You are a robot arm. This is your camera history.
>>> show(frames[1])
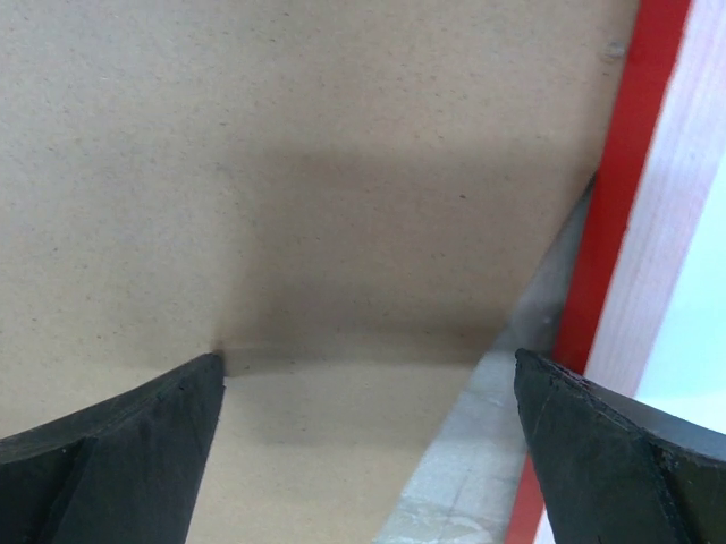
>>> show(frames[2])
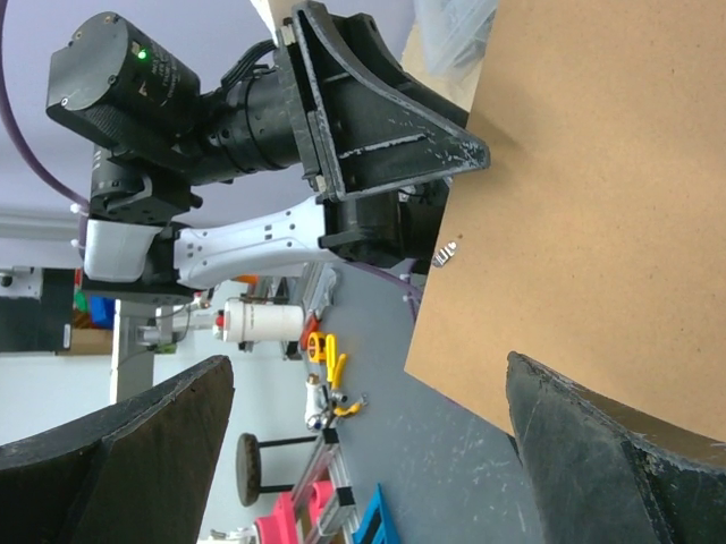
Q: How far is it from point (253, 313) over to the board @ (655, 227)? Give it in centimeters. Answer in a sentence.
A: It comes to 87.3 centimeters.
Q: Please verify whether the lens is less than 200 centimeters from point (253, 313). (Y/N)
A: Y.
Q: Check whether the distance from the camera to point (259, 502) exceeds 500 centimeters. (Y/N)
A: N.
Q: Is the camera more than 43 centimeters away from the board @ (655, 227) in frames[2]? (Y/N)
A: N.
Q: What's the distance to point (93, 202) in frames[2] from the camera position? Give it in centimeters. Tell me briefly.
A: About 34.9 centimeters.
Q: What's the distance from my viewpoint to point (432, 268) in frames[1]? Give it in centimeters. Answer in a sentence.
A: Its depth is about 13.9 centimeters.
